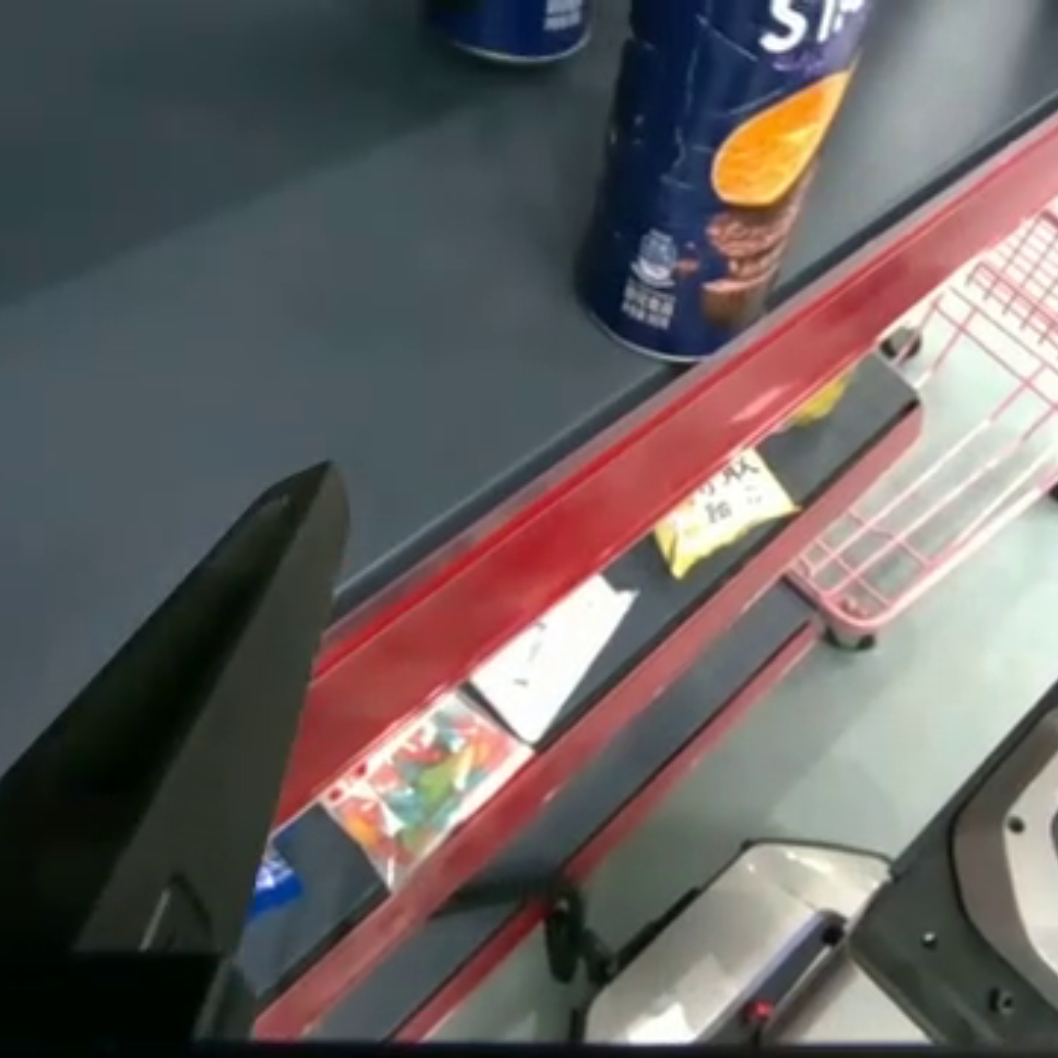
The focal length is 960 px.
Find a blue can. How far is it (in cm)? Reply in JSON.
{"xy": [736, 63], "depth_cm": 24.0}
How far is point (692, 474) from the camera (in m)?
0.334
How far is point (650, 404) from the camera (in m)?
0.309
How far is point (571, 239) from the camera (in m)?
0.340
